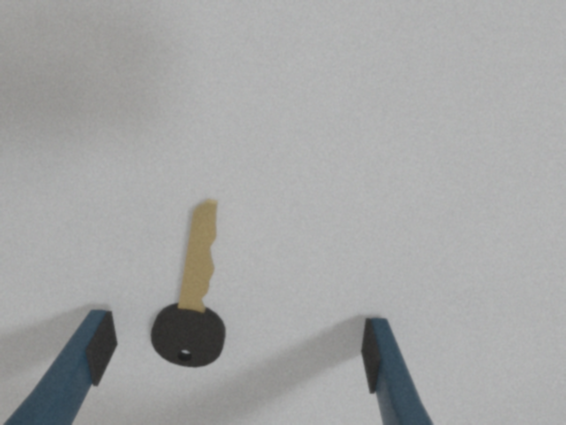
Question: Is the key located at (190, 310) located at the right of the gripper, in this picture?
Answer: No

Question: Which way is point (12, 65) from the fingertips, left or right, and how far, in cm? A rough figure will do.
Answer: Looks like 4 cm left.

